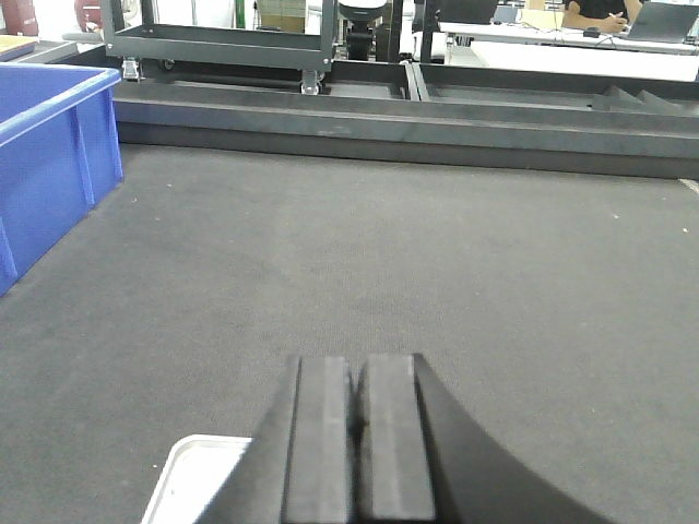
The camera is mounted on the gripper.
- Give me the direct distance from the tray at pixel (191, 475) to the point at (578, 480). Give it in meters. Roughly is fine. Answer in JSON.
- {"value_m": 0.30}
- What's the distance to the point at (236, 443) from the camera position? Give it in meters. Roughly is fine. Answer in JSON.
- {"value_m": 0.44}
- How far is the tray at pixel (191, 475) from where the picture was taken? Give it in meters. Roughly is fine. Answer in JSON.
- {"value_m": 0.41}
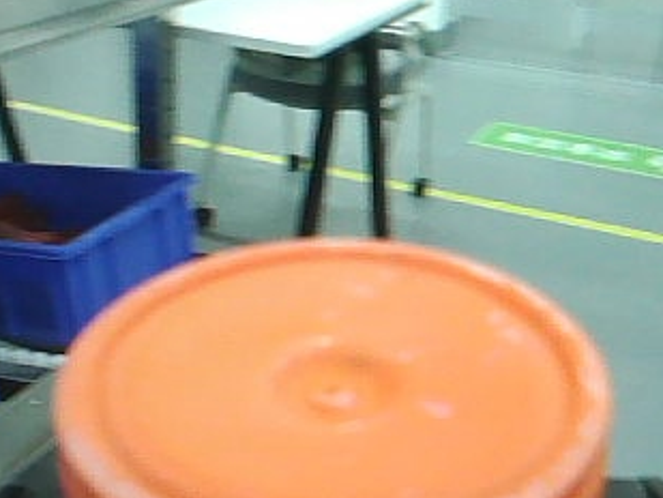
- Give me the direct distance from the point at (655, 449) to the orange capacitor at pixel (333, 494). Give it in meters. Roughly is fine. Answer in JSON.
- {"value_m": 2.56}
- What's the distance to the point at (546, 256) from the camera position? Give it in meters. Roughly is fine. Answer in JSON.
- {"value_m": 3.48}
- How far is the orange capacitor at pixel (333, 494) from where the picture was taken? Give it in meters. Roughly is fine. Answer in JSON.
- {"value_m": 0.07}
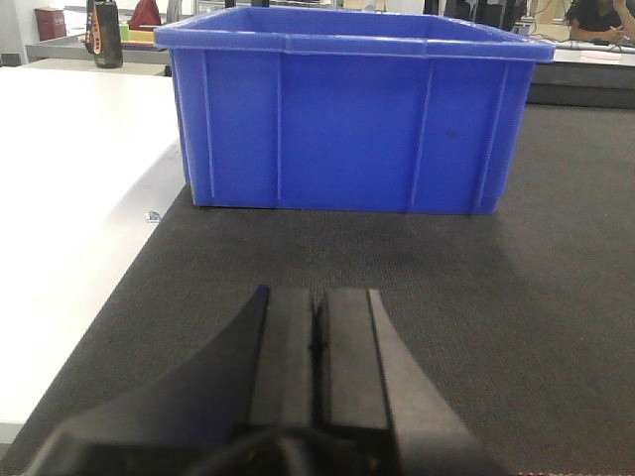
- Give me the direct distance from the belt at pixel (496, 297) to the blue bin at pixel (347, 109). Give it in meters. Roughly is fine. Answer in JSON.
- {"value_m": 0.21}
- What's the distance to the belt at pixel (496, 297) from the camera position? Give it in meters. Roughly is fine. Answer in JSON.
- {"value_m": 0.37}
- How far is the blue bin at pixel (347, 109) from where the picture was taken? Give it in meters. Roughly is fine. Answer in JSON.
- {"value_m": 0.46}
